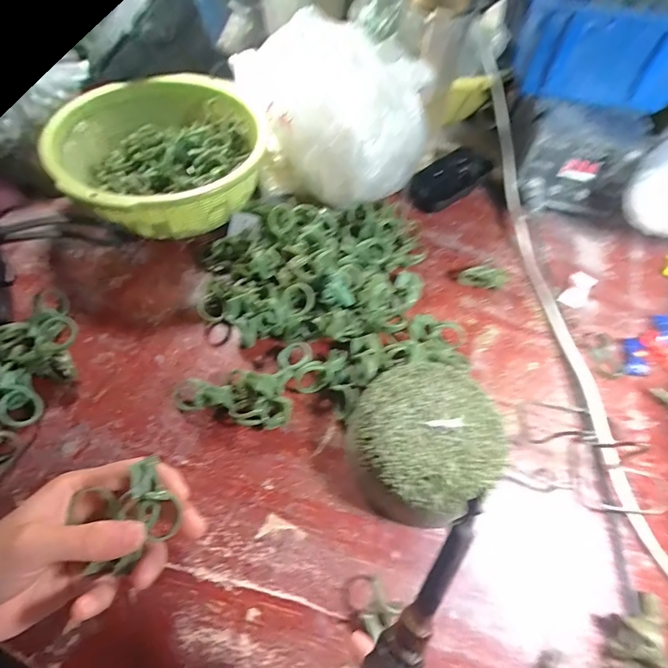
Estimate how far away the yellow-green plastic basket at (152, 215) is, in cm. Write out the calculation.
Endpoints: (37, 152), (266, 152)
Real span ~ 22.6 cm
Span in the image = 266 - 37 = 229 px
Focal length ~ 390 px
Depth = focal length * real span / span in the image = 390 * 22.6 / 229 = 38.5 cm
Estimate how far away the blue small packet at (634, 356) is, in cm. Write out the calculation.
Endpoints: (636, 337), (636, 376)
Real span ~ 3.5 cm
Span in the image = 376 - 337 = 39 px
Depth = focal length * real span / span in the image = 390 * 3.5 / 39 = 35.0 cm
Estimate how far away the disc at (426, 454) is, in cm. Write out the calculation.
Endpoints: (423, 361), (423, 528)
Real span ~ 11.8 cm
Span in the image = 528 - 361 = 167 px
Depth = focal length * real span / span in the image = 390 * 11.8 / 167 = 27.6 cm
